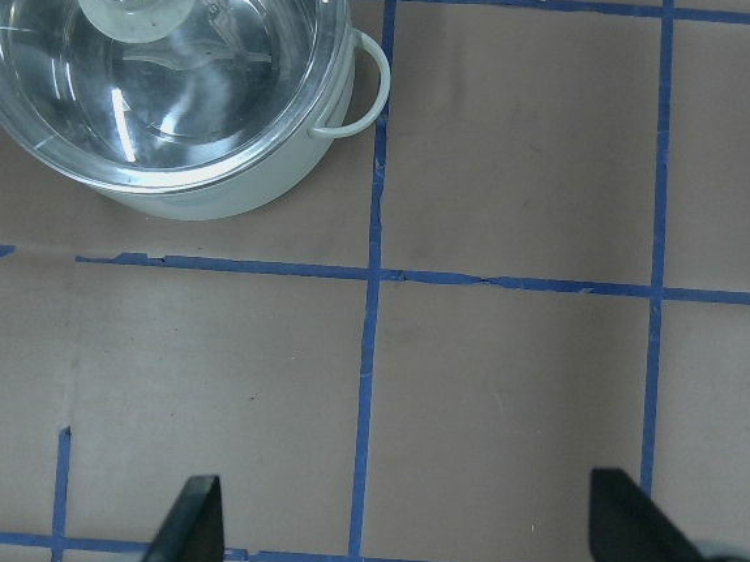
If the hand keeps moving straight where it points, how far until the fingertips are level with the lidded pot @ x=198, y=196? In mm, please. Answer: 246 mm
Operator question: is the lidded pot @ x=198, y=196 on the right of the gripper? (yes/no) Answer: no
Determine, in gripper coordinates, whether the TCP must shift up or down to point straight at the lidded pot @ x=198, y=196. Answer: up
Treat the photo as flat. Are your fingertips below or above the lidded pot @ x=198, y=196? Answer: below
